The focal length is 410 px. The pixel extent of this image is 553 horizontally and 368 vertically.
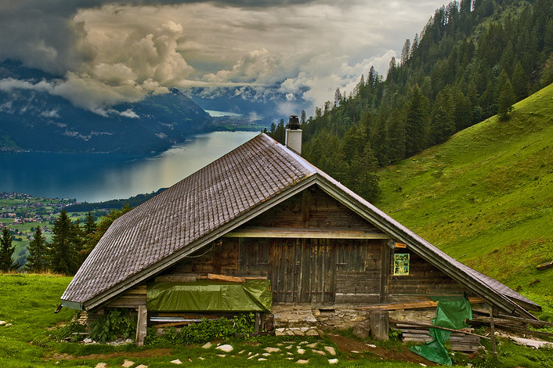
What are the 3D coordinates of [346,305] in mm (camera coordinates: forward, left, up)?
(14128, -2349, -4052)

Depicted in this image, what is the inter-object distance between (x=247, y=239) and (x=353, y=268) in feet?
12.1

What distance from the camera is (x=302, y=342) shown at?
13133 millimetres

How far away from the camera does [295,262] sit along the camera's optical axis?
14.0 meters

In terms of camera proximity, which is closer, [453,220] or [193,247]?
[193,247]

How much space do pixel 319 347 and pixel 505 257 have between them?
28.4 meters

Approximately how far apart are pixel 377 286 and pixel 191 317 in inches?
242

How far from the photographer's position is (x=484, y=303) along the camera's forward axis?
1423 cm

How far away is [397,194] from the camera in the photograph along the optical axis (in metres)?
68.7

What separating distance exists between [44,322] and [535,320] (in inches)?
671

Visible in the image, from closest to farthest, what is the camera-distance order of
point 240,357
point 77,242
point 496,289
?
point 240,357, point 496,289, point 77,242

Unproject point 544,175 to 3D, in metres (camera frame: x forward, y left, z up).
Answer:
(52.27, -34.19, 1.08)

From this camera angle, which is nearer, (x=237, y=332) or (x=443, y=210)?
(x=237, y=332)

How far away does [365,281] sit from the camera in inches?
555

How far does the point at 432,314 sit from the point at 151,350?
9.02 metres

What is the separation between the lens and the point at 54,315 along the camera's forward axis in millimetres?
16443

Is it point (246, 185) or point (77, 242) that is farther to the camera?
point (77, 242)

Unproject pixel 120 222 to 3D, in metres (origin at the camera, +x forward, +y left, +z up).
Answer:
(25.00, 9.34, -2.28)

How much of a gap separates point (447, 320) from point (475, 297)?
1.35 metres

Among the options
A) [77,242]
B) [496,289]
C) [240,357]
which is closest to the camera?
[240,357]

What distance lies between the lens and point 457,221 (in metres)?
49.5

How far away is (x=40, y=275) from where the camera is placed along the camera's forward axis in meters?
28.0

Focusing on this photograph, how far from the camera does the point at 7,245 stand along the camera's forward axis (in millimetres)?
46615
